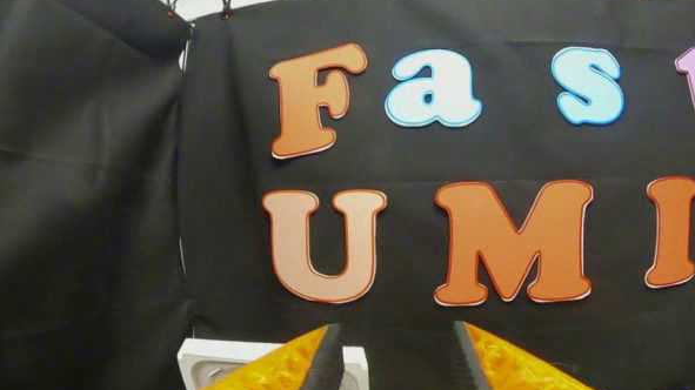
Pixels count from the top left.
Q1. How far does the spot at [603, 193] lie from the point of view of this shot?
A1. Around 72.1 cm

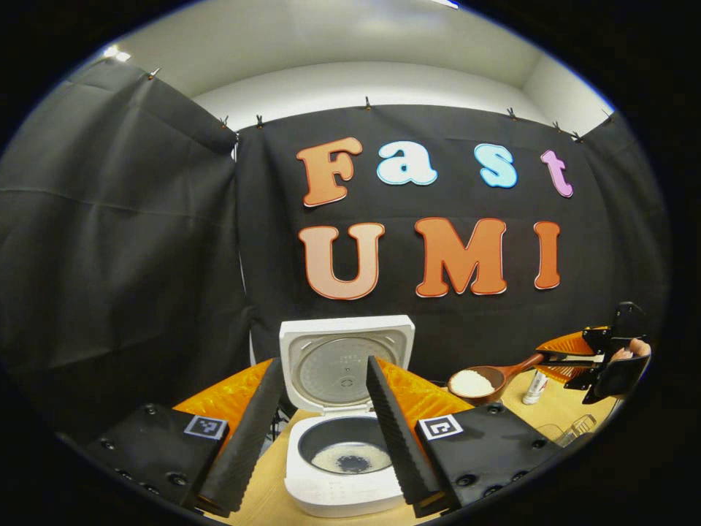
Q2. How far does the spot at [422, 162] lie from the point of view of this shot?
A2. Around 85.0 cm

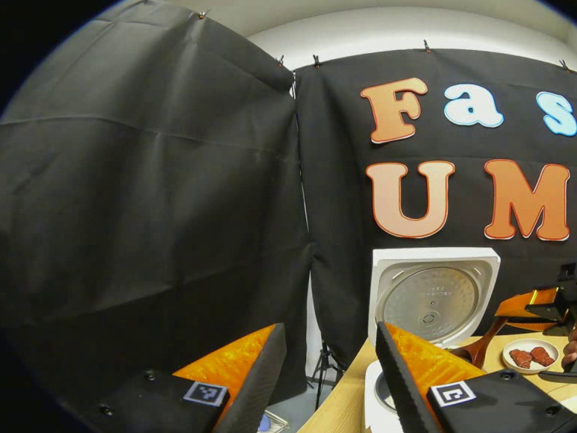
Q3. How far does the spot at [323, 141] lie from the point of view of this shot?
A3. Around 97.9 cm

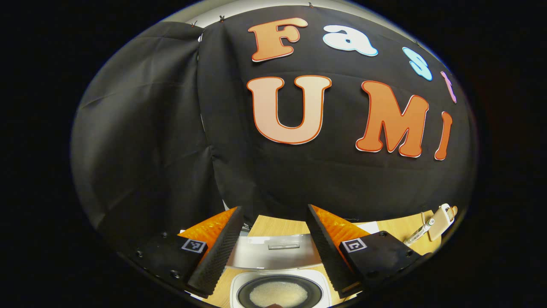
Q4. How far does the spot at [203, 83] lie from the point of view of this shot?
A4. Around 52.0 cm

